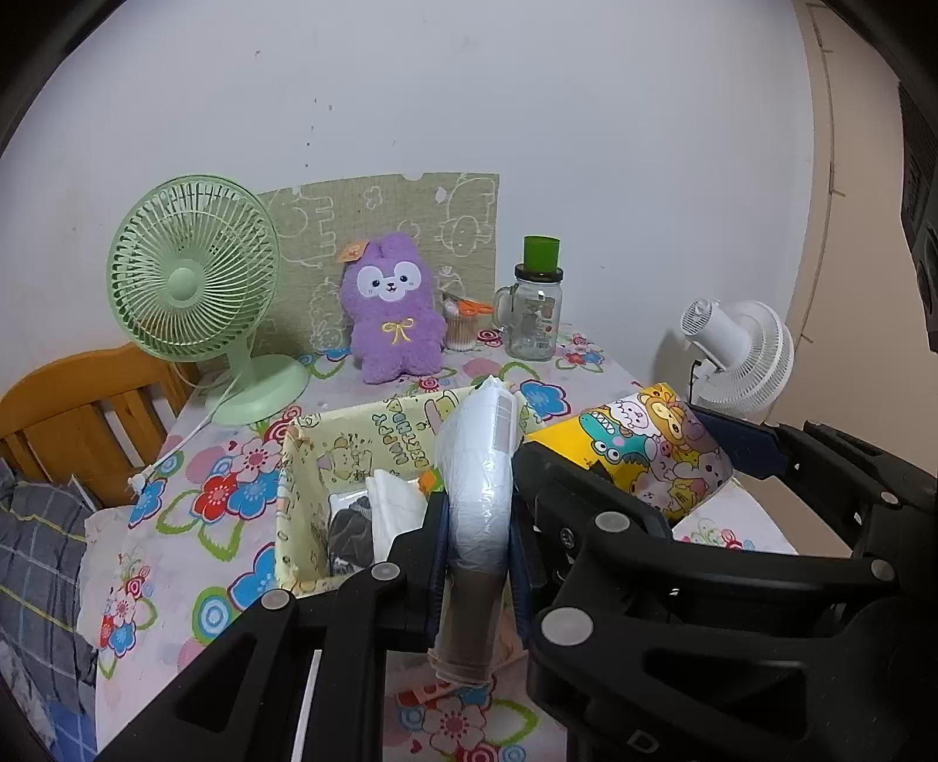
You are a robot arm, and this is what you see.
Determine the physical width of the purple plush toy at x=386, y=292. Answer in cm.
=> about 12.0 centimeters
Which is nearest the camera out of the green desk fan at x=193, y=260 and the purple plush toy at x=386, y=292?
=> the green desk fan
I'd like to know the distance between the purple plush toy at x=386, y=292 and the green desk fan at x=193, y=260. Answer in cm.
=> about 26.3 centimeters
